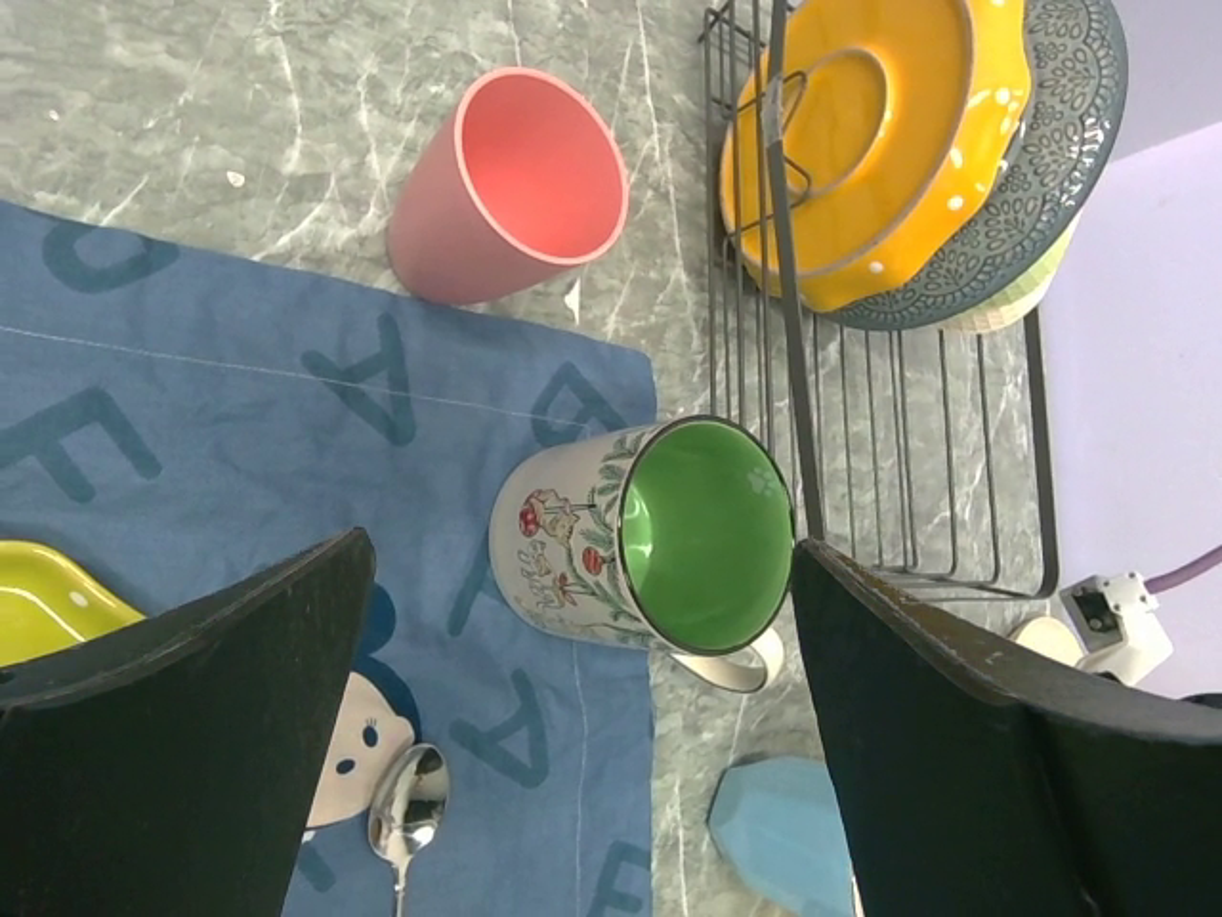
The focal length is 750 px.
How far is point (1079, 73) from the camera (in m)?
0.355
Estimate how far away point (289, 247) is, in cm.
33.1
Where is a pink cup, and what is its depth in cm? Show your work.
Pixel: (516, 195)
Opposite edges: (444, 302), (586, 101)
Size in the image = √((586 - 444)² + (302 - 101)²) = 246 px
Real size ≈ 11.0 cm
Depth = focal length × real size / size in the image = 750 × 11.0 / 246 = 33.5 cm
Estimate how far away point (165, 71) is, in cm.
30.8
